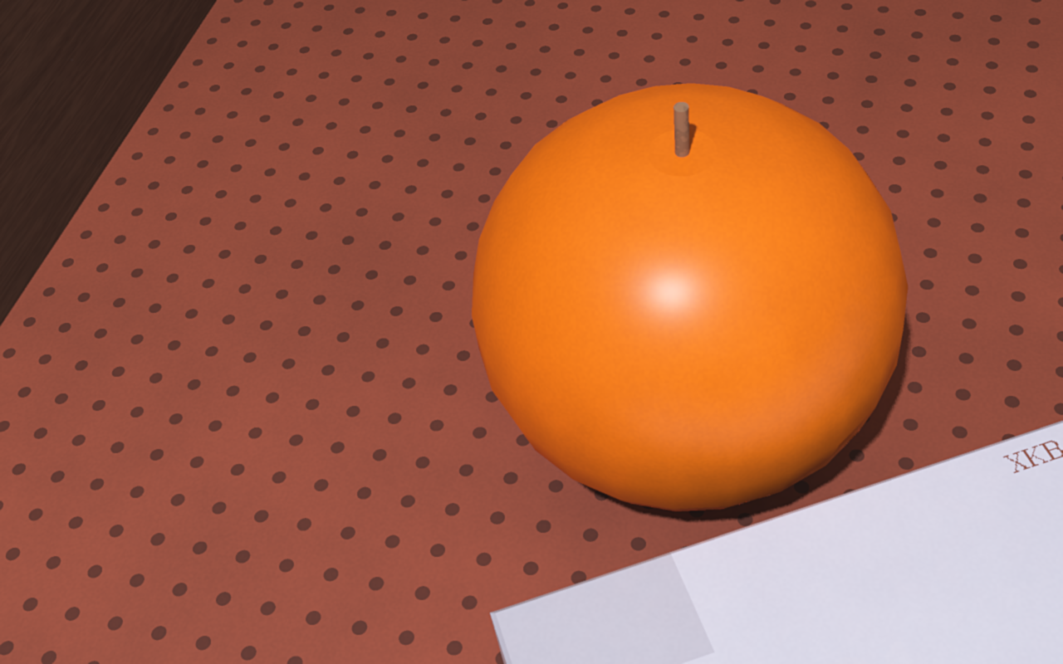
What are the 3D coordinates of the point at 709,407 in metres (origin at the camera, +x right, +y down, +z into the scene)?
(0.030, 0.013, 0.217)

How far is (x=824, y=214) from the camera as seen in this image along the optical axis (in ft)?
0.725

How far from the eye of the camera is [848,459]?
27.1 cm

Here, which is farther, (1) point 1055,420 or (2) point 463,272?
(2) point 463,272

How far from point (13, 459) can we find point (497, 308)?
13.0 cm

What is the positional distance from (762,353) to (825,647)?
4.8cm

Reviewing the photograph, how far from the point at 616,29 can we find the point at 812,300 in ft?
0.570

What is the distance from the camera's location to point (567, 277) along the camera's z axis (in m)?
0.221

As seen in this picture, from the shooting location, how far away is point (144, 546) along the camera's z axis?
0.276m

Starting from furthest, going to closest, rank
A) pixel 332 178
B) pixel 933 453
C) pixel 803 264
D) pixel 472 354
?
pixel 332 178
pixel 472 354
pixel 933 453
pixel 803 264

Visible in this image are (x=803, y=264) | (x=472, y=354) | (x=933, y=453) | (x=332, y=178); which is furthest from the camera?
(x=332, y=178)

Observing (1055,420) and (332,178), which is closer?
(1055,420)

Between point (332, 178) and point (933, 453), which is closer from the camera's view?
point (933, 453)

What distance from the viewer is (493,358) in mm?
239

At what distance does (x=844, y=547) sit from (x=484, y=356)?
73 millimetres

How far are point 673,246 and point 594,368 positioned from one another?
0.024 m

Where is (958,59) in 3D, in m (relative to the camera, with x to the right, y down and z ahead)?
(0.113, -0.072, 0.346)

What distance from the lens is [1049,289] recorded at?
29.4 centimetres

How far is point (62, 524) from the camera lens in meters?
0.281

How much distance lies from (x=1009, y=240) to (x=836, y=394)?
0.105m

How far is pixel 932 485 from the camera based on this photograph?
8.74 inches

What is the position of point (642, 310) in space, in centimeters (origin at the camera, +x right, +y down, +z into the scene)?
(1.8, -0.3, 21.5)

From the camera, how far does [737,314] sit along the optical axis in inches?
8.41
